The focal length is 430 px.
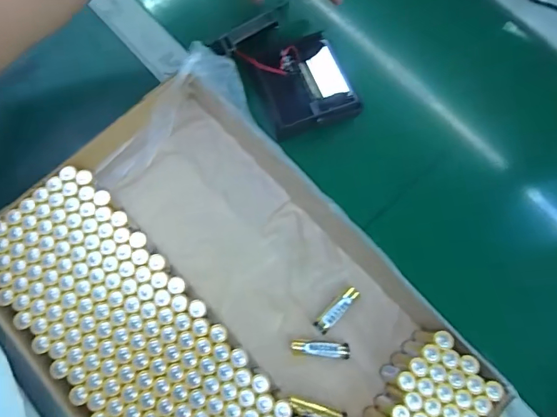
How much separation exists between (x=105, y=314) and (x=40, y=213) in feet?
0.34

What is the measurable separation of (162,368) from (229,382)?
0.173ft

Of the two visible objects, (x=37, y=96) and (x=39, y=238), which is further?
(x=37, y=96)

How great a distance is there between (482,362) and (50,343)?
1.091 feet

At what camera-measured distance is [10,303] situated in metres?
0.33

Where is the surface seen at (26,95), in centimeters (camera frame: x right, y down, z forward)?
(-27.0, -12.1, 43.3)

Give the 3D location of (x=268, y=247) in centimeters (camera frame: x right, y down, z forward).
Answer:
(-1.1, 3.6, 40.4)

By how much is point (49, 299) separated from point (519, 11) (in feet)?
1.89

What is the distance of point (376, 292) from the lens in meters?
0.41

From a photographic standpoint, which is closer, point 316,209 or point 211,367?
point 211,367

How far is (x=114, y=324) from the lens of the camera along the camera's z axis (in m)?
0.33

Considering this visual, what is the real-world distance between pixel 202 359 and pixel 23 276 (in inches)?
6.27

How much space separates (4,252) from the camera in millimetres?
338

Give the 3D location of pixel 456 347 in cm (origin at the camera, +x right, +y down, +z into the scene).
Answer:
(13.5, 10.6, 35.7)

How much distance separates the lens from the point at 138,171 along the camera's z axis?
40.8 centimetres

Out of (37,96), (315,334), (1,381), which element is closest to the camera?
(1,381)

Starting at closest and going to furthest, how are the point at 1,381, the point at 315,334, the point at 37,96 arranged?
the point at 1,381 → the point at 315,334 → the point at 37,96

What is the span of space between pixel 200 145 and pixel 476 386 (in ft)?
1.00

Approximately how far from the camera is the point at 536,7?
50.7 centimetres

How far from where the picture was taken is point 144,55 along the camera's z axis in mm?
447

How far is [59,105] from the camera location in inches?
17.27

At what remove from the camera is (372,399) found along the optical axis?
38.6cm

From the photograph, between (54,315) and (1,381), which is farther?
(54,315)
